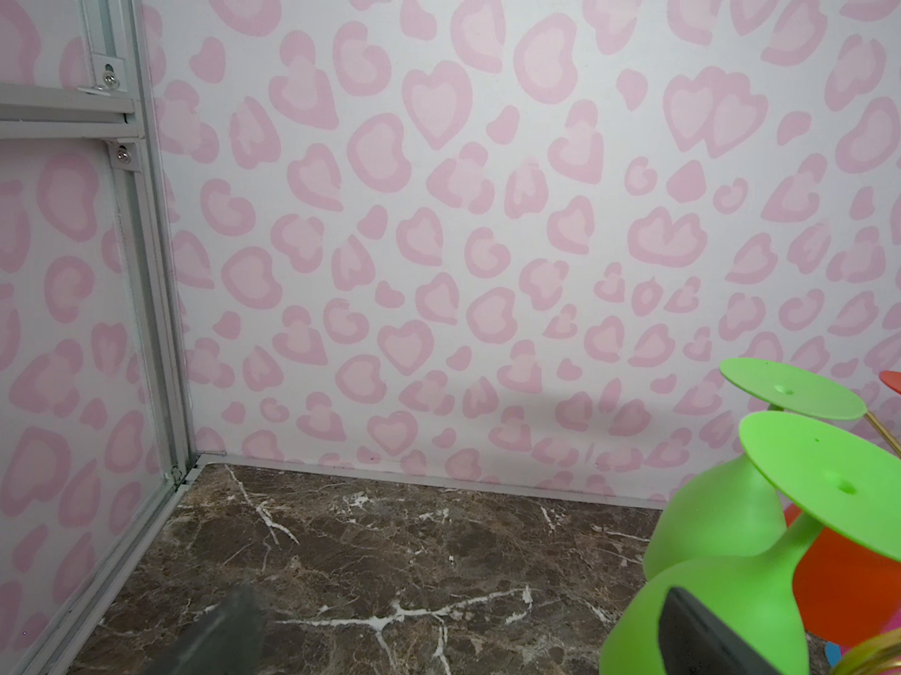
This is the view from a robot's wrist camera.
right shift needed to reach the green goblet located at (858, 492)? Yes or no? Yes
How far ahead along the tool axis is the green goblet located at (858, 492) from the TCP? Measure in inches. About 2.3 in
